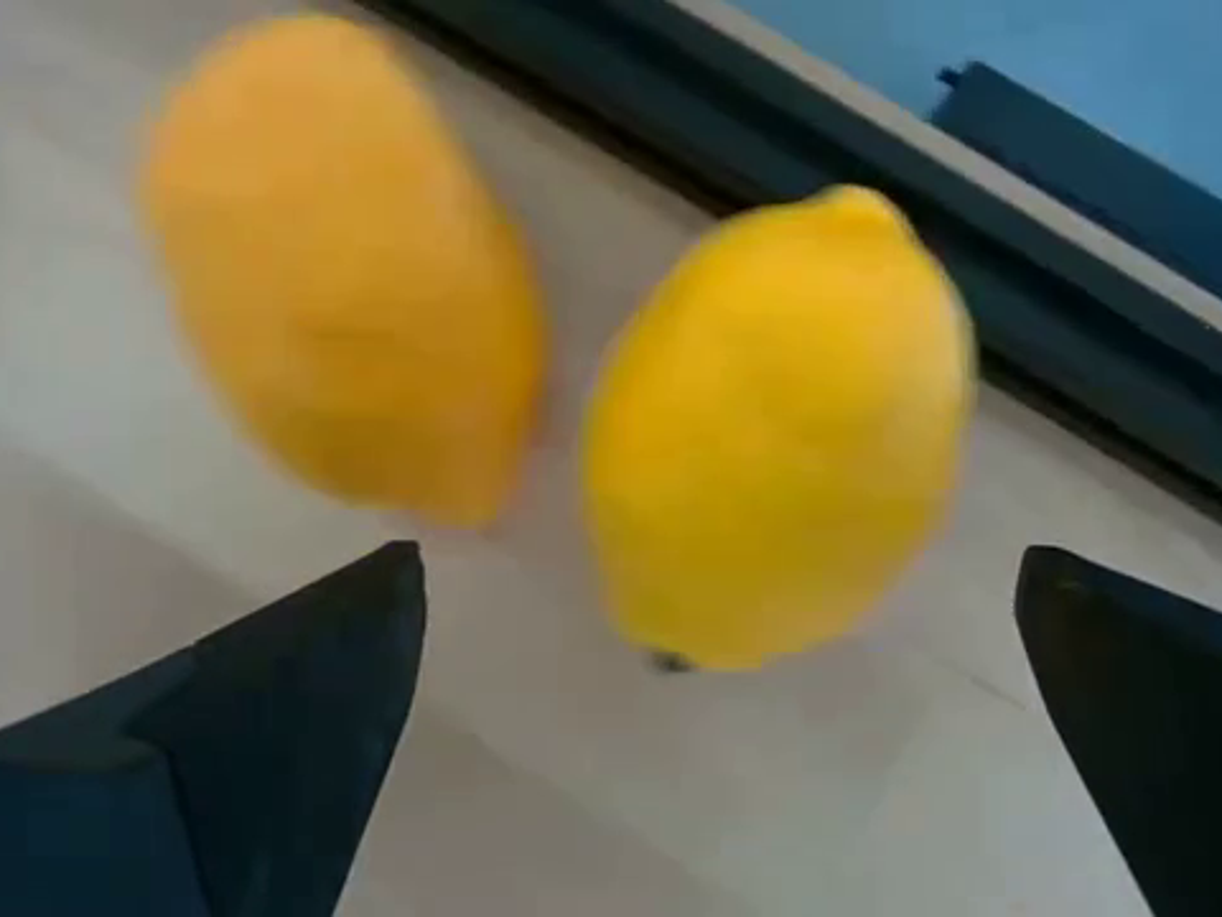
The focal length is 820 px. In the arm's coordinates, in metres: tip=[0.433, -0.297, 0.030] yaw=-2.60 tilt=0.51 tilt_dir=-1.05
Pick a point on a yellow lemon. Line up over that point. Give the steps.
Yellow lemon: pixel (782, 393)
Spot straight below the gripper: (717, 590)
Offset right in the image ≈ 0.007 m
Offset up in the image ≈ 0.025 m
Image right, in the arm's axes = (cos(yaw), sin(yaw)) = (cos(-2.60), sin(-2.60)) = (-0.857, -0.516)
Image up, in the arm's axes = (-sin(yaw), cos(yaw)) = (0.516, -0.857)
Move = offset right · image right + offset up · image up = 0.007 · (-0.857, -0.516) + 0.025 · (0.516, -0.857) = (0.007, -0.025) m
Goal = tip + move = (0.433, -0.297) + (0.007, -0.025) = (0.440, -0.322) m
Distance to move = √(0.007² + (-0.025)²) = 0.026 m
Lined up to begin with (within 0.02 m)? 0.026 ≥ 0.02, so no
